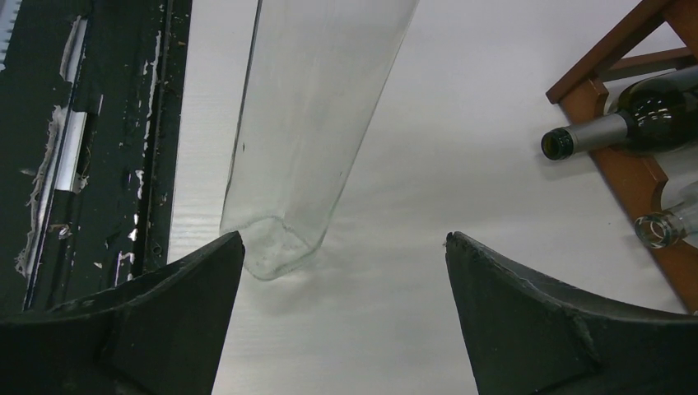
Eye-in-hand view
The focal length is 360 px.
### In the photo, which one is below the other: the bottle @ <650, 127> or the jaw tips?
the jaw tips

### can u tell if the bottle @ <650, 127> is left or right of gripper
right

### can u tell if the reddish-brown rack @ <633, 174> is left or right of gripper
right

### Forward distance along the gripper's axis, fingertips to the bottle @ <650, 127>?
~6.6 inches

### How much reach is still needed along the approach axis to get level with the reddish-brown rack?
~5.6 inches

